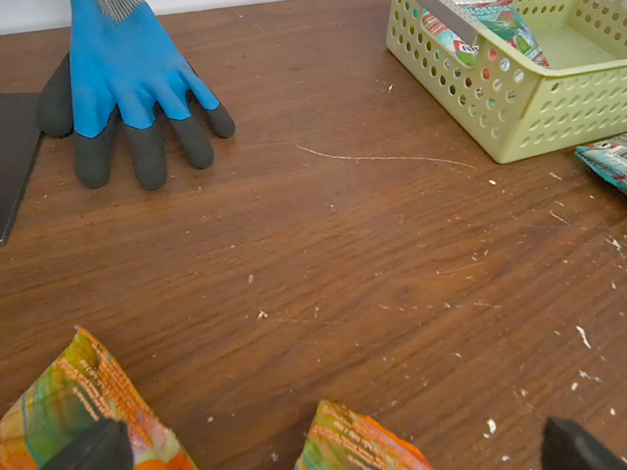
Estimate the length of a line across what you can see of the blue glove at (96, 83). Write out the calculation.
Real span ≈ 12.3 cm
Opposite edges: (40, 124), (166, 34)
Apparent span = √((166 − 40)² + (124 − 34)²) = 155 px
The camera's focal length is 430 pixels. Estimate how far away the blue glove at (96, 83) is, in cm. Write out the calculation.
Distance = focal length × real span ÷ apparent span = 430 × 12.3 ÷ 155 = 34.1 cm
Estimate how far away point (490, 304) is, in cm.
25.7
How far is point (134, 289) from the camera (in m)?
0.236
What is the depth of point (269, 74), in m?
0.401
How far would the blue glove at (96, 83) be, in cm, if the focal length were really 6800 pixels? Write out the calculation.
Distance = focal length × real span ÷ apparent span = 6800 × 12.3 ÷ 155 = 539.6 cm
